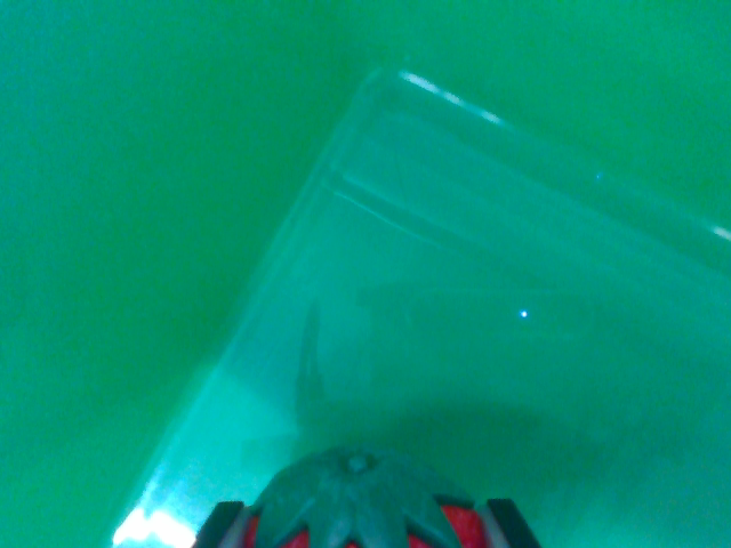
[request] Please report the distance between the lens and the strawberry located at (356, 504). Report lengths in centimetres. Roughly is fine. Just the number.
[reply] 12
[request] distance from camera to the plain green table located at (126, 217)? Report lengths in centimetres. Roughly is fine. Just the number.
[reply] 12
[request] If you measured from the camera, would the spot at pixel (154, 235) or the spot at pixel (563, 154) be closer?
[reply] spot at pixel (154, 235)
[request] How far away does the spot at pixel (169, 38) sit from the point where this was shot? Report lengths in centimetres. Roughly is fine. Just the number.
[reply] 11
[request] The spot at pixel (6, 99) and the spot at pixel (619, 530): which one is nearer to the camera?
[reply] spot at pixel (6, 99)
